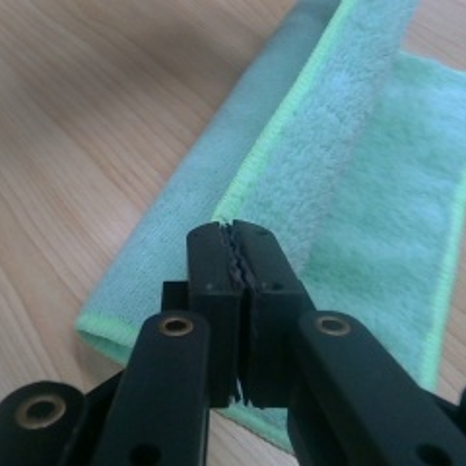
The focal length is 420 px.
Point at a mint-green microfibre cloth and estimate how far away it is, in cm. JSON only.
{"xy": [360, 214], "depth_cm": 20.5}
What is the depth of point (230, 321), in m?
0.077
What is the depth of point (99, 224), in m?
0.203
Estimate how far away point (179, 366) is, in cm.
6.2
